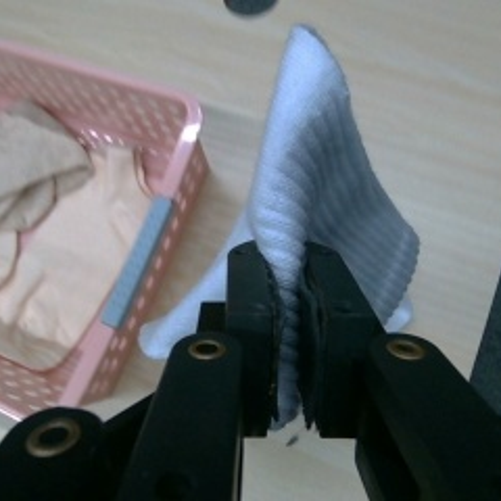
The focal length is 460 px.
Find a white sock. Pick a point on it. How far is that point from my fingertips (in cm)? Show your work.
Where the fingertips would meet: pixel (275, 276), depth ≈ 11.2 cm
White sock: pixel (42, 309), depth ≈ 33.8 cm
Ahead = object depth − fingertip depth = 33.8 − 11.2 = 22.6 cm
Right of the fingertips ≈ -15.6 cm
Down from the fingertips ≈ 3.8 cm
Straight-line distance = √(ahead² + right² + down²) = √(22.6² + (-15.6)² + 3.8²) = 27.7 cm
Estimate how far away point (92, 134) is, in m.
0.372
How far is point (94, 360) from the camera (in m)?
0.245
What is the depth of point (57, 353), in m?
0.327
